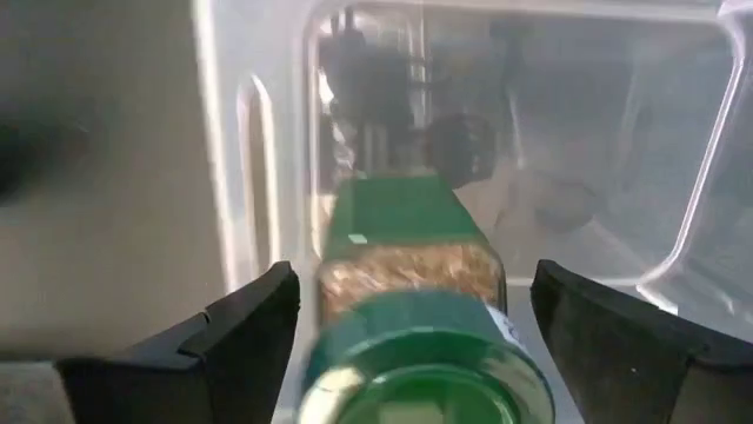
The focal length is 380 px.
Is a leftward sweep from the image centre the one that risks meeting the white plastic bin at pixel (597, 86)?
no

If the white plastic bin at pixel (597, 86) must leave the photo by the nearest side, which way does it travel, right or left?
right

